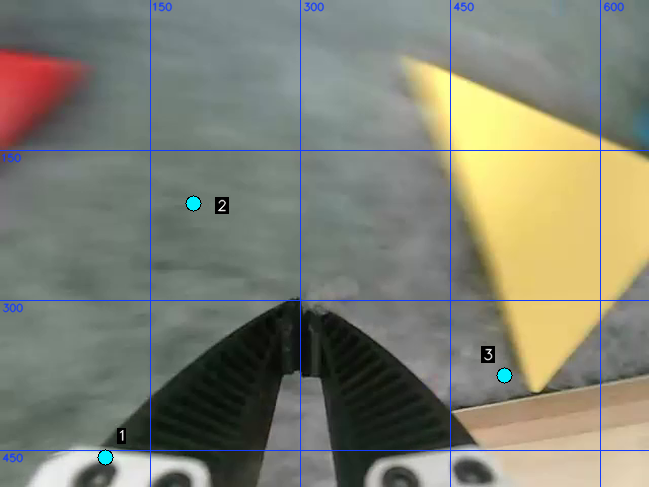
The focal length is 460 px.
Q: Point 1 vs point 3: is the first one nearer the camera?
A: Yes.
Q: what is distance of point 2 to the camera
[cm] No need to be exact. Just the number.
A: 13
